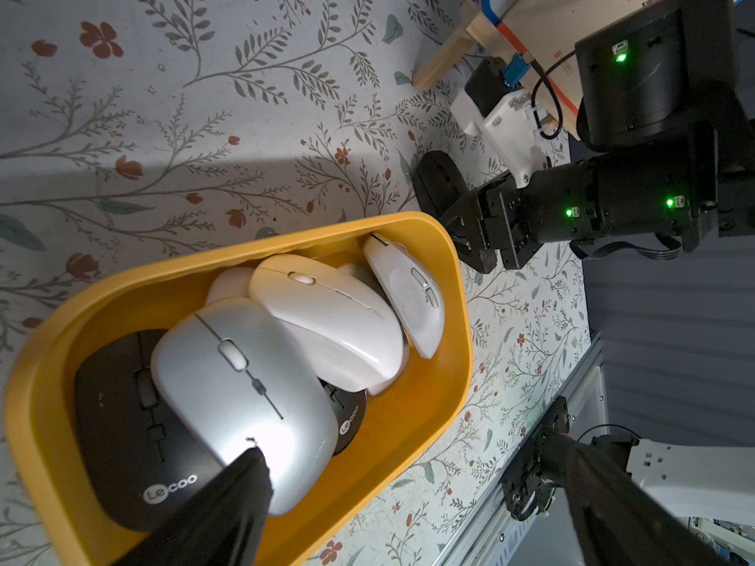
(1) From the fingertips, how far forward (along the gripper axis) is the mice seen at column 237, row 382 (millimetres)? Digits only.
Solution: 48
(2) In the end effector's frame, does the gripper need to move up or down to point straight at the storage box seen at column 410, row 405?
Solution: down
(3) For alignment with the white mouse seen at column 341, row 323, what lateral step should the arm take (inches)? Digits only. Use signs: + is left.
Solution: 1.6
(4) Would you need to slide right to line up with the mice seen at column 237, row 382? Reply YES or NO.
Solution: NO
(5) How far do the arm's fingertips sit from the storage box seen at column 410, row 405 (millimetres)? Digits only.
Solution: 187
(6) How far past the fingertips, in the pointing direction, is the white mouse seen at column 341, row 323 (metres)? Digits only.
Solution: 0.091
